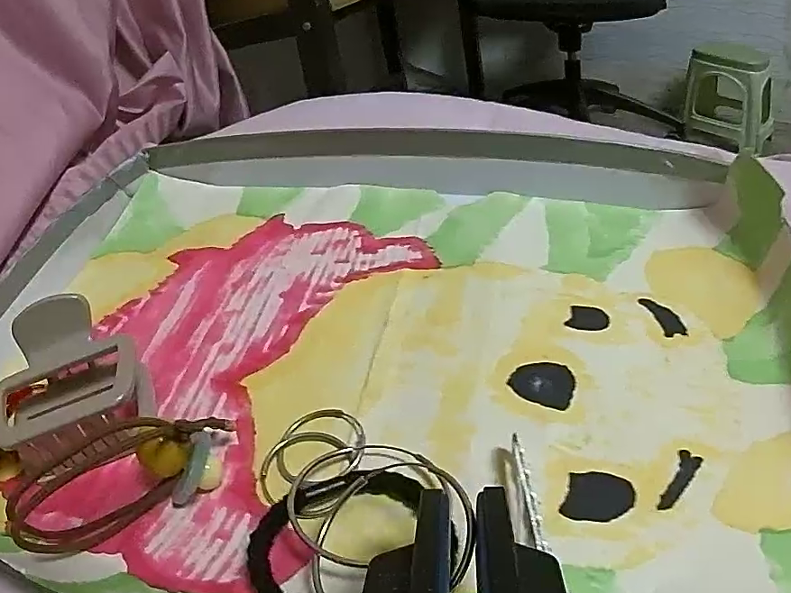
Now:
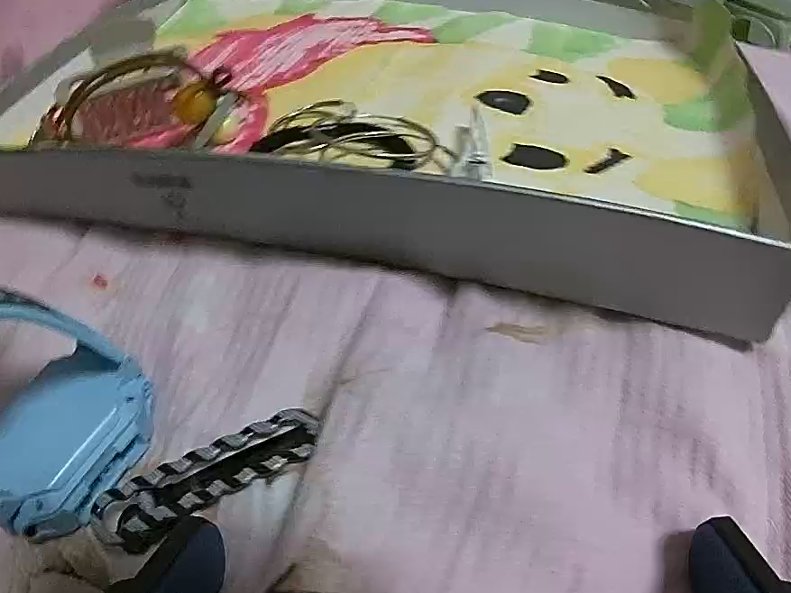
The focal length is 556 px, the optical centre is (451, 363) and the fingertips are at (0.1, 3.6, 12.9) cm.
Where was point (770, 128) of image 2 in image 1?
out of view
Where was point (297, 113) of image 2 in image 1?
[288, 440]
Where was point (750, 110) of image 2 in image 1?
out of view
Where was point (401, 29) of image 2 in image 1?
[392, 242]
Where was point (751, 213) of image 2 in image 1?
out of view
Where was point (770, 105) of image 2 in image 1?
out of view
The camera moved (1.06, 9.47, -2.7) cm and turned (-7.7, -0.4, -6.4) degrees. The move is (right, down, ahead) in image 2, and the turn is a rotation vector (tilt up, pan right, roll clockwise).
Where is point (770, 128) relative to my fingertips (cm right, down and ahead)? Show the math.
Same point in image 1: out of view, so can't triangulate
Depth by eye ≈ 16.8 cm
Right of the camera ≈ 11.9 cm
Down from the camera ≈ -8.8 cm
From the fingertips = (right, down, depth) - fingertips = (11.9, -8.8, 16.8) - (0.1, 3.6, 12.9) = (11.8, -12.4, 3.9) cm
If I closed now, would that point be between the fingertips? no
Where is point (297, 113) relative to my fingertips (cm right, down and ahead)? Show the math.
Same point in image 1: (288, 440)
Lens distortion: too large to triangulate
Depth by eye ≈ 20.2 cm
Right of the camera ≈ -6.2 cm
Down from the camera ≈ -10.1 cm
From the fingertips = (right, down, depth) - fingertips = (-6.2, -10.1, 20.2) - (0.1, 3.6, 12.9) = (-6.3, -13.7, 7.3) cm
If I closed now, would that point be between the fingertips? no
